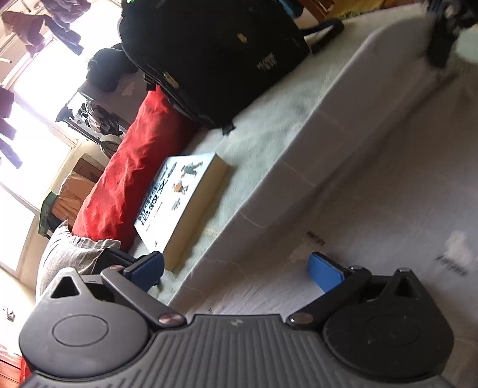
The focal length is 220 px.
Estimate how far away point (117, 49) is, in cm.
113.1
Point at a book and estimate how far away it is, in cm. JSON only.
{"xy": [181, 190], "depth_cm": 35.3}
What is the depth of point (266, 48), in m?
0.367
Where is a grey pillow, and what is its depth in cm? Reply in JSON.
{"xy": [65, 249], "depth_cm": 43.2}
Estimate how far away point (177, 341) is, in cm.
4.8
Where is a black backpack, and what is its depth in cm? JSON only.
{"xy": [213, 55], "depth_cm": 37.7}
